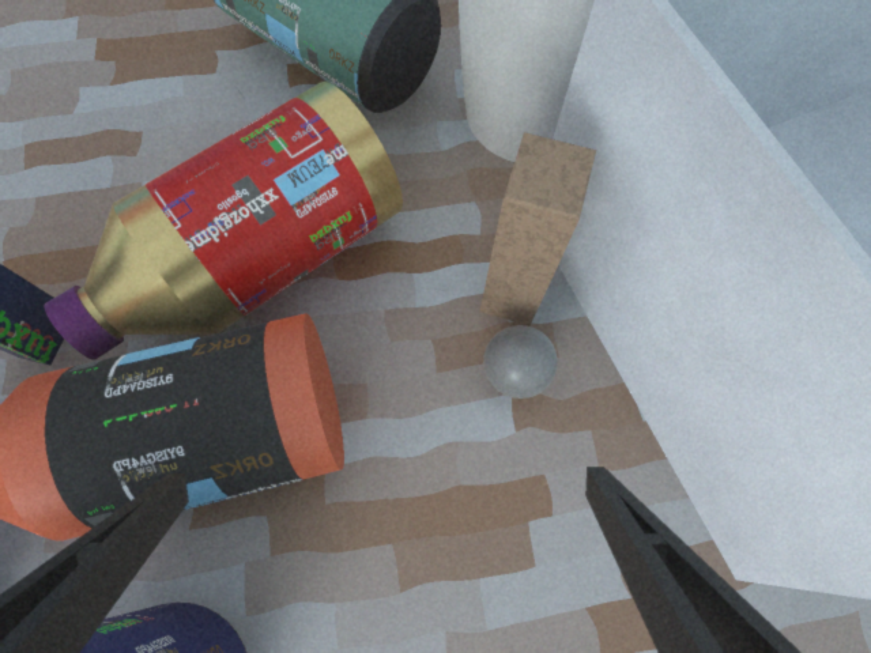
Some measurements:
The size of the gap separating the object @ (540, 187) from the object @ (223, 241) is 49 millimeters.
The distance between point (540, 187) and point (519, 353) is 77 millimeters.
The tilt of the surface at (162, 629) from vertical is 0°.
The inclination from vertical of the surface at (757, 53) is 0°.
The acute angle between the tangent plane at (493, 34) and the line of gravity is 3°.
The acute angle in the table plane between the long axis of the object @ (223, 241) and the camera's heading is 51°.
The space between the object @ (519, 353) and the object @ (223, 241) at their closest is 76 millimeters.
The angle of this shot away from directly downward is 21°.
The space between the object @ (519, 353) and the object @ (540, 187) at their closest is 8 millimeters.
